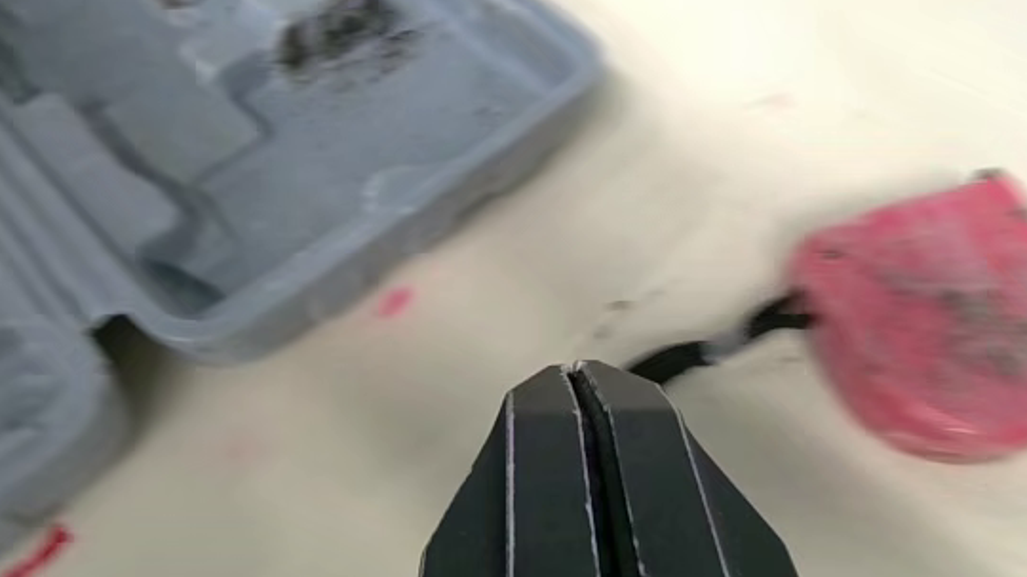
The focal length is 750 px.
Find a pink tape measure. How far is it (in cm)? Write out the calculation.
Location: (959, 317)
Endpoints: (827, 227), (916, 456)
Apparent span = sqrt((916 - 827)**2 + (456 - 227)**2) = 246 px
Physical span ~ 5.0 cm
Distance = focal length * physical span / apparent span = 750 * 5.0 / 246 = 15.2 cm
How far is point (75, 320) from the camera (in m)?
0.144
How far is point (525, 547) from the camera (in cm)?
6.2
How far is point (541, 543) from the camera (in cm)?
6.2
